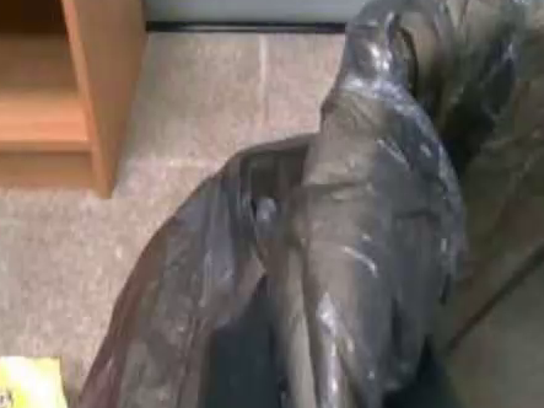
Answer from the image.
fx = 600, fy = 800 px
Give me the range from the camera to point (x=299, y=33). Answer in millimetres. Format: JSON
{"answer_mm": 1029}
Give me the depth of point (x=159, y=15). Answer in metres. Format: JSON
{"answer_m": 1.02}
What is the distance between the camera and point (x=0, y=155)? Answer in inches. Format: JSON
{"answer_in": 31}
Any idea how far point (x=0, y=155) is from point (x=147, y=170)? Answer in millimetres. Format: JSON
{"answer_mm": 193}
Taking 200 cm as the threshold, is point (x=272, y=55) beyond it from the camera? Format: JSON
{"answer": false}
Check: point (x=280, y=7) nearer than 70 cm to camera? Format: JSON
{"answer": false}
